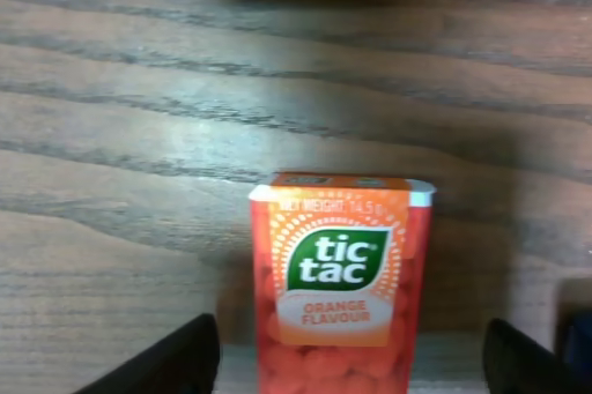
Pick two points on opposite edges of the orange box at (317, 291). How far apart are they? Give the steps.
True span ≈ 3.8 cm
Endpoints: (254, 291), (420, 291)
Span in the image = 420 − 254 = 166 px
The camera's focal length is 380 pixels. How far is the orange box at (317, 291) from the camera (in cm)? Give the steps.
Depth = focal length × true span / span in the image = 380 × 3.8 / 166 = 8.7 cm
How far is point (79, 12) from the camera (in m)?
0.085
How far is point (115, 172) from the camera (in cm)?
9.4
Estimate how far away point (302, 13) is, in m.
0.087
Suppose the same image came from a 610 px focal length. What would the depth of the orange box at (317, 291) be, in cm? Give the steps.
Depth = focal length × true span / span in the image = 610 × 3.8 / 166 = 14.0 cm
